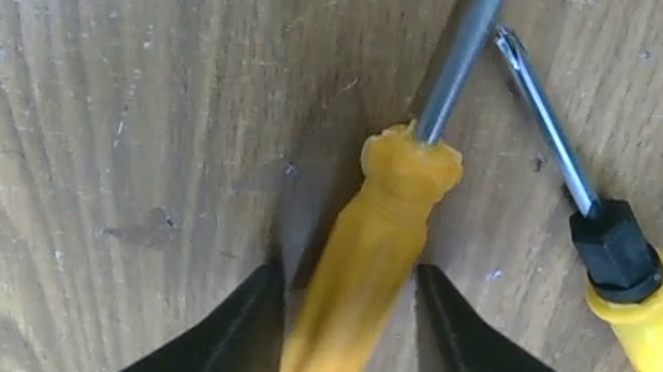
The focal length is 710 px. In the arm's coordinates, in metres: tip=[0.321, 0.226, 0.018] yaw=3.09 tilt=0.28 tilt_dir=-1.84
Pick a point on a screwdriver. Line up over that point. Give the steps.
Screwdriver: at (378, 238)
Going straight down, the gripper lands at: (348, 280)
Gap right in the image ≈ 0.006 m
Gap up in the image ≈ 0.017 m
Image right, in the arm's axes = (cos(yaw), sin(yaw)) = (cos(3.09), sin(3.09)) = (-0.999, 0.052)
Image up, in the arm's axes = (-sin(yaw), cos(yaw)) = (-0.052, -0.999)
Move = gap right × image right + gap up × image up = 0.006 × (-0.999, 0.052) + 0.017 × (-0.052, -0.999) = (-0.007, -0.017) m
Goal = tip + move = (0.321, 0.226) + (-0.007, -0.017) = (0.314, 0.209) m
Distance to move = √((-0.007)² + (-0.017)²) = 0.018 m
Lined up to begin with (within 0.02 m)? 0.018 < 0.02, so yes
